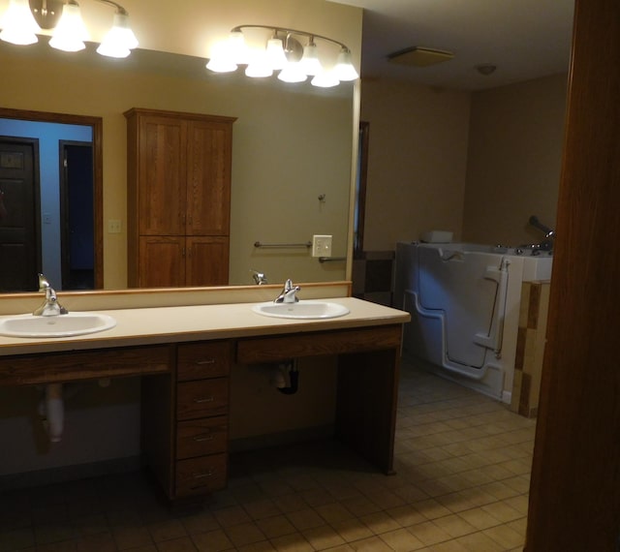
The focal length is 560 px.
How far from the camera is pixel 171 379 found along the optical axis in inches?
80.1

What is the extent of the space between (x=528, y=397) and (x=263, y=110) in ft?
7.40

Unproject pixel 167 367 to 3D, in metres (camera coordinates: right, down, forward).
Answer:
(-0.51, 0.33, 2.01)

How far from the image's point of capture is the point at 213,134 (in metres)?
2.53

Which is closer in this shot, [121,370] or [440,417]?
[121,370]

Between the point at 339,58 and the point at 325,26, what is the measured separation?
18 cm

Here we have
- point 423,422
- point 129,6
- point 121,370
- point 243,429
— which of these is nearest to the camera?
point 121,370

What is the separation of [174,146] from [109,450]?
1.36 metres

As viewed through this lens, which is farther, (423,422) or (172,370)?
(423,422)

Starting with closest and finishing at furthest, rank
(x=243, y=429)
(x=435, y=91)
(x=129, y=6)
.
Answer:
(x=129, y=6)
(x=243, y=429)
(x=435, y=91)

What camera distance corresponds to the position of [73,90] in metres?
2.24

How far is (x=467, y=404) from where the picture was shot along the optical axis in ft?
11.8

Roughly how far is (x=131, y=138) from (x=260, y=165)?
61 centimetres

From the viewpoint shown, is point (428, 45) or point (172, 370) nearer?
point (172, 370)

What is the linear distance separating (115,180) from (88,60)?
1.58ft

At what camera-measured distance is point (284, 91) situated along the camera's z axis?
269 centimetres

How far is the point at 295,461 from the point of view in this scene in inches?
106

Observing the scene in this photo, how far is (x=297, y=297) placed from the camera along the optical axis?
9.07 feet

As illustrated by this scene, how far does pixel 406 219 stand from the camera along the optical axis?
182 inches

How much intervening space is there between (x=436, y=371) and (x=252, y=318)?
2.32 metres

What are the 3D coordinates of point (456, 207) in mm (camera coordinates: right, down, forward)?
(1264, -588, 4832)

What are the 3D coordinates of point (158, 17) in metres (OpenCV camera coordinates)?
(-0.64, -1.08, 2.35)

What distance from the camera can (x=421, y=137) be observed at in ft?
15.0
